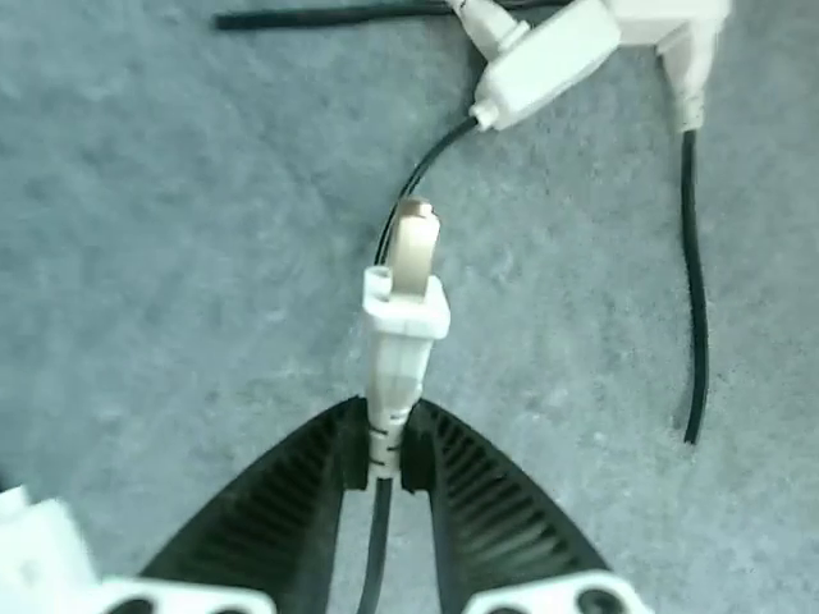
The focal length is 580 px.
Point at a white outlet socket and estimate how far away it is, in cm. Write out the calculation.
Pixel: (544, 58)
Opposite edges: (521, 37), (561, 93)
Apparent size = √((561 - 521)² + (93 - 37)²) = 69 px
Physical size ≈ 2.4 cm
Depth = focal length × physical size / apparent size = 580 × 2.4 / 69 = 20.2 cm
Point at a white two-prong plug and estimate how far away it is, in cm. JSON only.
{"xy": [407, 321], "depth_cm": 10.2}
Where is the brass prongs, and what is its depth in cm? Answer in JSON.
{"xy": [412, 244], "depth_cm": 9.8}
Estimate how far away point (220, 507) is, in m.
0.091
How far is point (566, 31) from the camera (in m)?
0.202
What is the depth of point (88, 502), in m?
0.195
